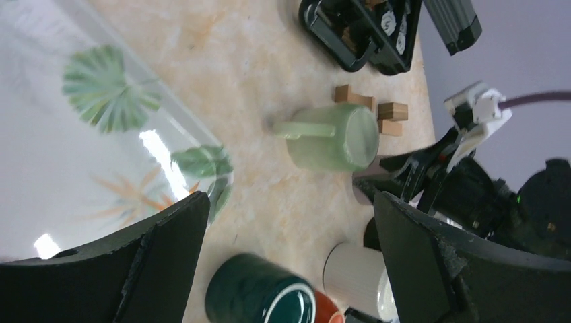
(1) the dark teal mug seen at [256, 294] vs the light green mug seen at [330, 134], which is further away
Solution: the light green mug
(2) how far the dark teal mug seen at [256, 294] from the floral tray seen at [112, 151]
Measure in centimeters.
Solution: 18 cm
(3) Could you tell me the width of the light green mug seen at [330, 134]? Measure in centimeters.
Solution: 8 cm
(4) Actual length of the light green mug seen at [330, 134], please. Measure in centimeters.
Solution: 12 cm
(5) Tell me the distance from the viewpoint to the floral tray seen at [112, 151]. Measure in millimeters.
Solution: 240 mm
